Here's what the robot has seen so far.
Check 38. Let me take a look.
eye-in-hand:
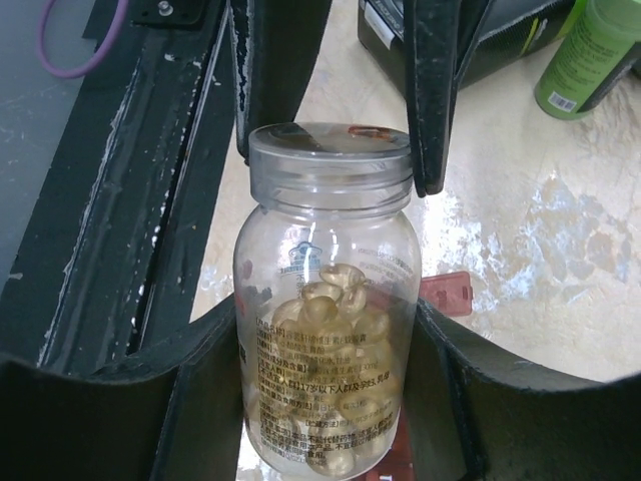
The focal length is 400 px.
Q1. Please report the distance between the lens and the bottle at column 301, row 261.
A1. Around 3.6 in.

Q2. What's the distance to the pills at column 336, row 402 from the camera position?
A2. Depth: 3.9 in.

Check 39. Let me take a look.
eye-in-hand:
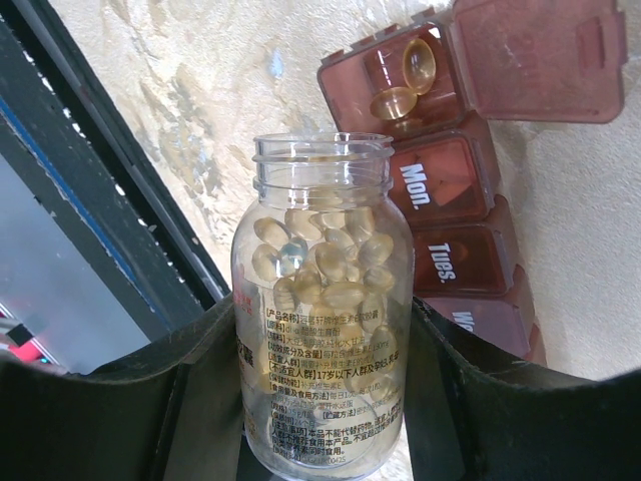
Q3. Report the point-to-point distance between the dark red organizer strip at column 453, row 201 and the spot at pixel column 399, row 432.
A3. About 2.7 in apart.

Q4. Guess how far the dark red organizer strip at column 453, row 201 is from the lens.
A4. Estimated at 4.5 in.

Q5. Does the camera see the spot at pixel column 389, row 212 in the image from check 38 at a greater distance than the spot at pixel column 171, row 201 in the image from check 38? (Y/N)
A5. N

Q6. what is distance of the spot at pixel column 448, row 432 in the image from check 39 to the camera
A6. That's 3.2 in.

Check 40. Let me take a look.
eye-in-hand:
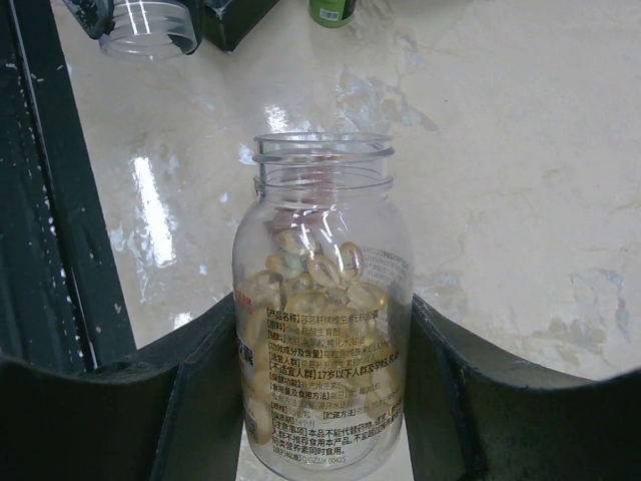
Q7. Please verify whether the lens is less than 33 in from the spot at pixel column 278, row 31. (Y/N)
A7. Y

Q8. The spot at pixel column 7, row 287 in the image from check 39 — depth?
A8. The spot at pixel column 7, row 287 in the image from check 39 sits about 19.8 in away.

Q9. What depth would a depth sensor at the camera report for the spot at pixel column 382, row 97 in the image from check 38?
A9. 13.3 in.

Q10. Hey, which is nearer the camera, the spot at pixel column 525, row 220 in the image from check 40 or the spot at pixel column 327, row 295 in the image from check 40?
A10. The spot at pixel column 327, row 295 in the image from check 40 is the nearer one.

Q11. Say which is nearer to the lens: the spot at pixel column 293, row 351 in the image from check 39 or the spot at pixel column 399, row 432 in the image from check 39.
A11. The spot at pixel column 293, row 351 in the image from check 39 is nearer.

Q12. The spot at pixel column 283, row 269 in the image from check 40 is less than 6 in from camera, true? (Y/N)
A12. Y

